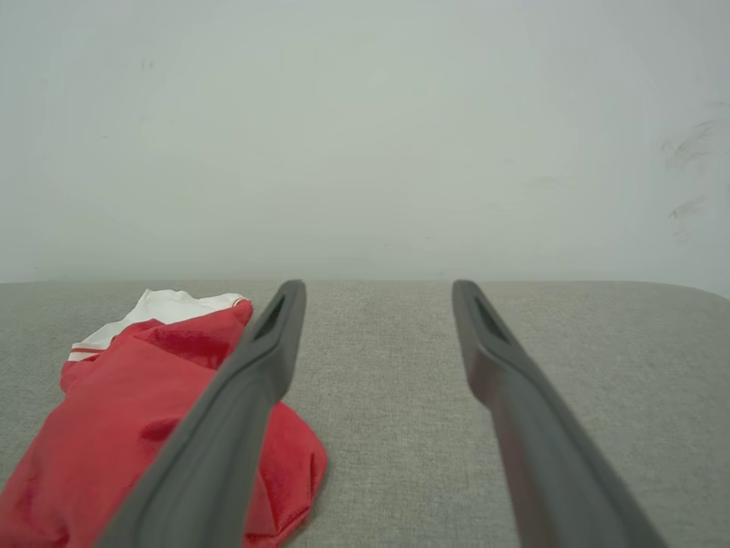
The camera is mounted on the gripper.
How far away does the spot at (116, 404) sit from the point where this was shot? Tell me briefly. 164 millimetres, roughly.
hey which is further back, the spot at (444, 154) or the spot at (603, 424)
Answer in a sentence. I think the spot at (444, 154).
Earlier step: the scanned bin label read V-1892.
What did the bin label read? The bin label read V-1892.
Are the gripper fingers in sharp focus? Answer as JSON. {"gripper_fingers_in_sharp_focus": false}
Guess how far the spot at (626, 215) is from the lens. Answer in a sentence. Its depth is about 531 millimetres.
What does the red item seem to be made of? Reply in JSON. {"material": "fabric"}
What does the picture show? Two grey gripper fingers reach over a grey surface with crumpled red and white cloth on the left, in front of a pale wall.
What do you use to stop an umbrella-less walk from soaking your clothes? A raincoat
